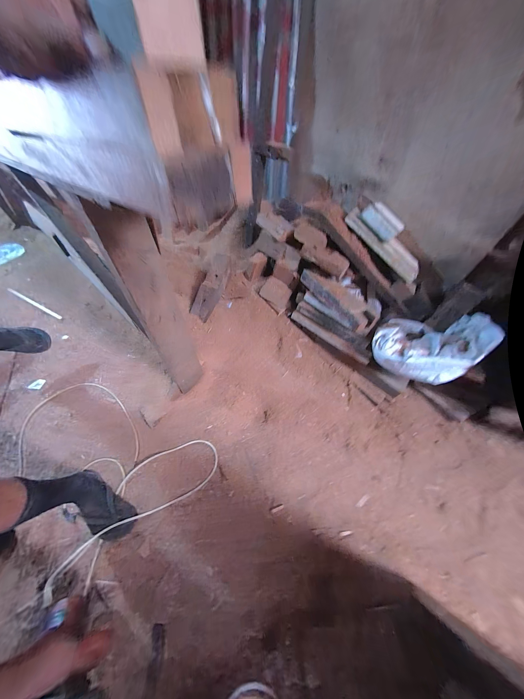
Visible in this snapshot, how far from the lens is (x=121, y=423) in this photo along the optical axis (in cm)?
93.3

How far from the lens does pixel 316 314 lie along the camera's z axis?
3.332 ft

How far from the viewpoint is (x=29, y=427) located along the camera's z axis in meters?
0.945

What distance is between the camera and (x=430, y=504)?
2.609 ft

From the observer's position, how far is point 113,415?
965mm

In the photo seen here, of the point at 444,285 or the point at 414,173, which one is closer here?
the point at 414,173

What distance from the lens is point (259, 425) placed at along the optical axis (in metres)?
0.946

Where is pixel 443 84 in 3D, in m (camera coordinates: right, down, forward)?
(0.496, -0.723, 0.637)

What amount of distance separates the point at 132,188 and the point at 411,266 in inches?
37.85

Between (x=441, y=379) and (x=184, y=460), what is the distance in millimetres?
971

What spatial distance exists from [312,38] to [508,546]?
171.4 centimetres

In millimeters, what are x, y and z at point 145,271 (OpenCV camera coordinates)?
(-314, -209, 626)

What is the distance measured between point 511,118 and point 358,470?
1096mm

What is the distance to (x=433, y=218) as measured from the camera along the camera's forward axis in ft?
2.711

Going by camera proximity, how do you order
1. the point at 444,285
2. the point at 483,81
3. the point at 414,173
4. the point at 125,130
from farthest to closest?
the point at 444,285 > the point at 414,173 > the point at 483,81 > the point at 125,130

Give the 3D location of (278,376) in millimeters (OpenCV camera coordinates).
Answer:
(74, 120, 1019)

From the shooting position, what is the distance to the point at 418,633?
56.4 cm

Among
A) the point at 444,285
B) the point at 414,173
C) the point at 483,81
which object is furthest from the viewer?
the point at 444,285

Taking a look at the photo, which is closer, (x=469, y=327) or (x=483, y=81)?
(x=483, y=81)

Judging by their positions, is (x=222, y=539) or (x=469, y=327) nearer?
(x=222, y=539)

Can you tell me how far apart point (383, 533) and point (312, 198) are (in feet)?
4.390

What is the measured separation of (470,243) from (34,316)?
2084 millimetres

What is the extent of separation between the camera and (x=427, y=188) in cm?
78.6
